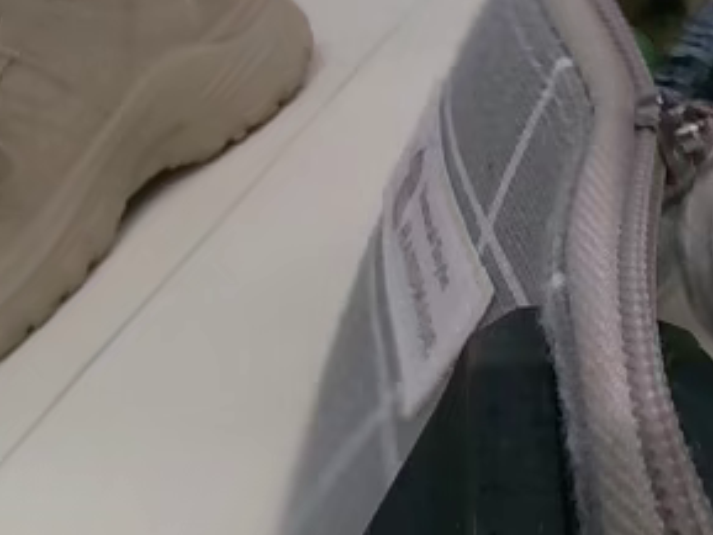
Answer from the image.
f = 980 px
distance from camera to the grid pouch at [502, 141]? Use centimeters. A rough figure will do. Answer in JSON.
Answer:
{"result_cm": 12}
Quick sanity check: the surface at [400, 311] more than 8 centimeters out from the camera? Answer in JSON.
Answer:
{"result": true}
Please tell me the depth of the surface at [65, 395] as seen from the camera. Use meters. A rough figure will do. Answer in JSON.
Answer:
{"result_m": 0.31}
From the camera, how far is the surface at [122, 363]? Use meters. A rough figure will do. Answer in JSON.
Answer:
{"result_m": 0.31}
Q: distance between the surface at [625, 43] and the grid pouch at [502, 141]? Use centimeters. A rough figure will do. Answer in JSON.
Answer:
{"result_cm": 2}
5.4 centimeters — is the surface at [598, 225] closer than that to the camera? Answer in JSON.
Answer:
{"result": false}
